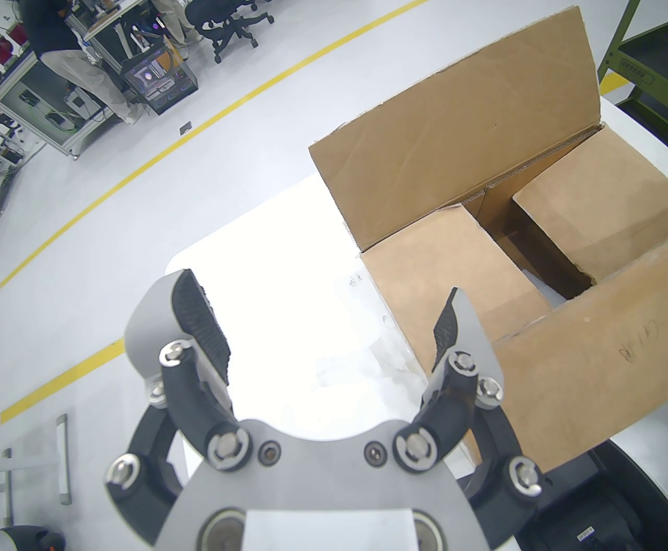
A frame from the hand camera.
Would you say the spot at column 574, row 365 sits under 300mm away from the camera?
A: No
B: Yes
B
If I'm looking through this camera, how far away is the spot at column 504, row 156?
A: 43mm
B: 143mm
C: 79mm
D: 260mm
D
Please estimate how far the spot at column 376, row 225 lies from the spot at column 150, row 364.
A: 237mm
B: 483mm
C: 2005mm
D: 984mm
A
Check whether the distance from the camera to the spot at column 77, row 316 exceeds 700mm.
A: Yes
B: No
A
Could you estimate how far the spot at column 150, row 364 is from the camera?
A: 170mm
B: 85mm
B
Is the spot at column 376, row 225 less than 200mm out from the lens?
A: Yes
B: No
B
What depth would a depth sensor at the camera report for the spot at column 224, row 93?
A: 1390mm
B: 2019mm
B
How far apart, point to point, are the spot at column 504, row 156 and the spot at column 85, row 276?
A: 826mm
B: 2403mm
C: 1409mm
B
